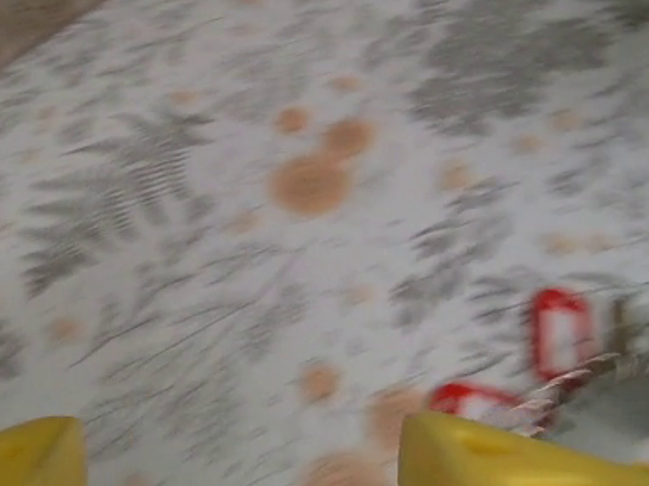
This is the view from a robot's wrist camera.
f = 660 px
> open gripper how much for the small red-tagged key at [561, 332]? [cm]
2.9 centimetres.
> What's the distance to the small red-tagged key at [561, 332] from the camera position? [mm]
289 millimetres.
